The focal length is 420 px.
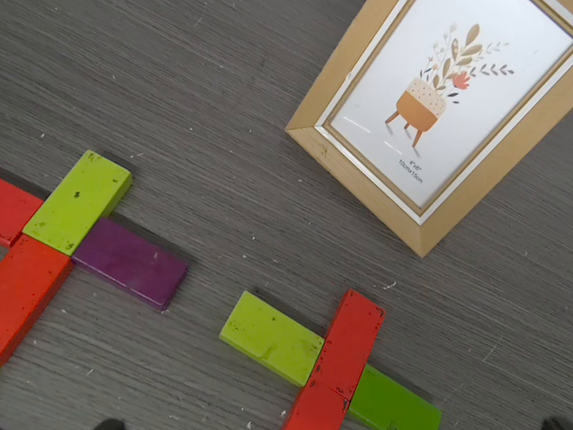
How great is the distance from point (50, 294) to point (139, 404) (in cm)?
7.7

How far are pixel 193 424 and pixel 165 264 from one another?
87mm

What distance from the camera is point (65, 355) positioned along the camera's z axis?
0.846 feet

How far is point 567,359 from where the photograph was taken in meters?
0.313

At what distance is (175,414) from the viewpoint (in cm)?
25.5

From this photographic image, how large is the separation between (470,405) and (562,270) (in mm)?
150

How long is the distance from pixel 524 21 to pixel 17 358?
0.339 meters

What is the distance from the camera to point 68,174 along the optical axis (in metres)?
0.278

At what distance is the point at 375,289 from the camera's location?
0.998 feet

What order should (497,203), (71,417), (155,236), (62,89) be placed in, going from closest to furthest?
(71,417), (155,236), (62,89), (497,203)

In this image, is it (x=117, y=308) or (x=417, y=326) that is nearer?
(x=117, y=308)

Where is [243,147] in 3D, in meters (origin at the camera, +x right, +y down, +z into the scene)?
(-0.031, -0.049, 0.328)

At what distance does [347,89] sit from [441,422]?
0.733ft

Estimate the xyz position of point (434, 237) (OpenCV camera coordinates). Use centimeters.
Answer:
(10.9, 1.5, 29.7)

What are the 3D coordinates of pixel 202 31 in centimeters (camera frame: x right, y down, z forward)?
(-6.9, -14.5, 36.4)

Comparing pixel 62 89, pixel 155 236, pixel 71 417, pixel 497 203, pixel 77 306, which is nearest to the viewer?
pixel 71 417

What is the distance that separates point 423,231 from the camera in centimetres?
30.1

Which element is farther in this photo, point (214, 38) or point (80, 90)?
point (214, 38)

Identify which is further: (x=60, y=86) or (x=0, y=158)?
(x=60, y=86)

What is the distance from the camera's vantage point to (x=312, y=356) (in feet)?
0.868

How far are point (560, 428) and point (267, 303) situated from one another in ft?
0.708

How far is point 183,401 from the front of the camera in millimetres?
257

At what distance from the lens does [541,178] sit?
382 mm
